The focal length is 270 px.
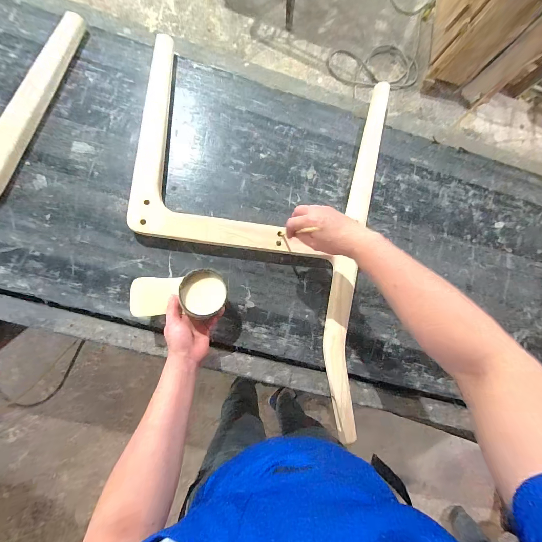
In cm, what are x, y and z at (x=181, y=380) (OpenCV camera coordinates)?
(-13.7, 16.8, 40.5)

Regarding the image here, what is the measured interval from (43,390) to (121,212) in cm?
103.3

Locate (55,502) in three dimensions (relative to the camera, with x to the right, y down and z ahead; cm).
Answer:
(-85.6, 91.9, 105.1)

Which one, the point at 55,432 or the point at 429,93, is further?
the point at 429,93

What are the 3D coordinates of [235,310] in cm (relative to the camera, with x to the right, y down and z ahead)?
(-7.3, 8.0, 54.4)

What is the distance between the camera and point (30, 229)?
517mm

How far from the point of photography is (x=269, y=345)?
0.543 metres

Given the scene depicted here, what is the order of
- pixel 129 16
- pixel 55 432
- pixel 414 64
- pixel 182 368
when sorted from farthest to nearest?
1. pixel 414 64
2. pixel 129 16
3. pixel 55 432
4. pixel 182 368

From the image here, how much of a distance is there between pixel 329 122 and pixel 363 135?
84 millimetres

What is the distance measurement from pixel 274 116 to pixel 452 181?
44.7 cm

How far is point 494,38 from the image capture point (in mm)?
1111

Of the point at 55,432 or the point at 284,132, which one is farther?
the point at 55,432

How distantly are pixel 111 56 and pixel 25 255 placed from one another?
45.7cm

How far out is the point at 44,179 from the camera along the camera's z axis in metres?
0.531

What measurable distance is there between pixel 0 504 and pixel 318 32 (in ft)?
8.383

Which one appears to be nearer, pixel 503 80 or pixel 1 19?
pixel 1 19

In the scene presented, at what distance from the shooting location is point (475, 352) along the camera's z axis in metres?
0.271

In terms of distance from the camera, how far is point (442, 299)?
0.305 metres

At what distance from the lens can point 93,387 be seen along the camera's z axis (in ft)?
3.763

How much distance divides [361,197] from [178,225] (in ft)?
1.295

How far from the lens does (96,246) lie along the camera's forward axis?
1.742ft

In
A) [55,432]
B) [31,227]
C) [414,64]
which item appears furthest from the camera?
[414,64]

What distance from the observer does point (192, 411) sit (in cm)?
114.1
